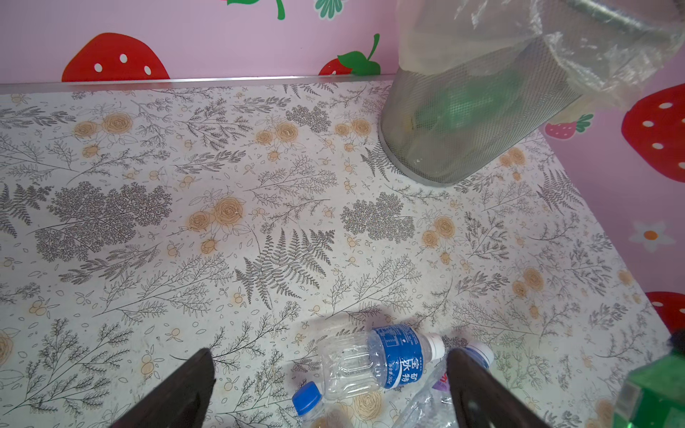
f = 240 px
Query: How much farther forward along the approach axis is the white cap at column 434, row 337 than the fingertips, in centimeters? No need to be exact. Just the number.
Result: 15
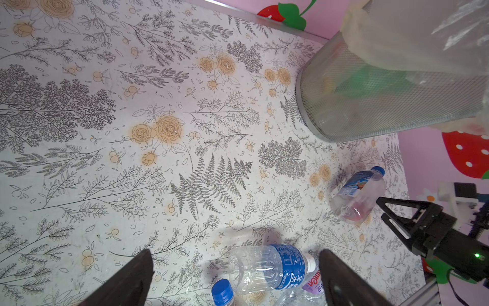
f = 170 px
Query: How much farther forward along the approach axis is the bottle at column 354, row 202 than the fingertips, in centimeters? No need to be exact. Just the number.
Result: 23
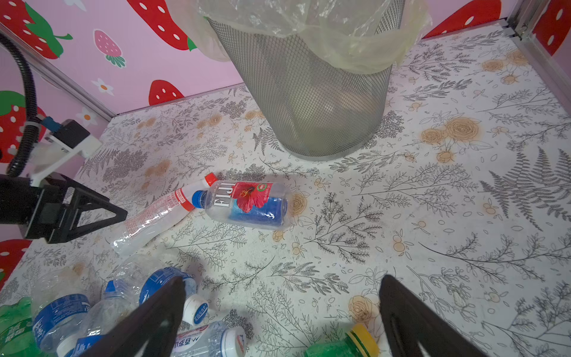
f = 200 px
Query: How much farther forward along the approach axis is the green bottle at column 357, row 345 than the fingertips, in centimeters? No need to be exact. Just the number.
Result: 5
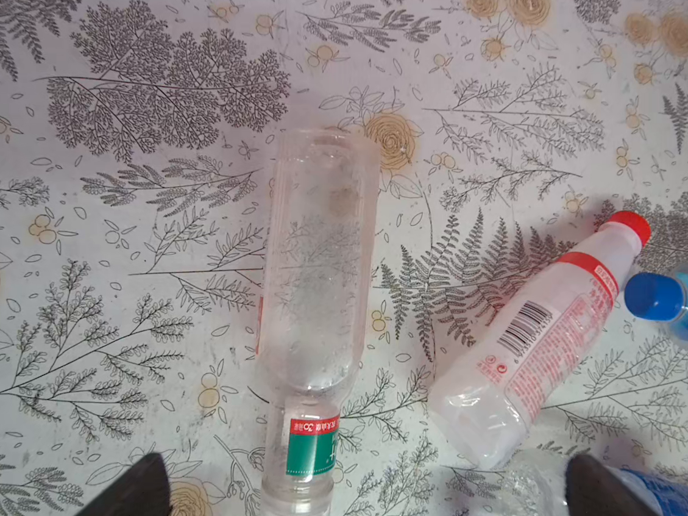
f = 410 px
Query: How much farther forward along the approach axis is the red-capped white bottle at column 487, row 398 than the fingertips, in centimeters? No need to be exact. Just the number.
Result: 10
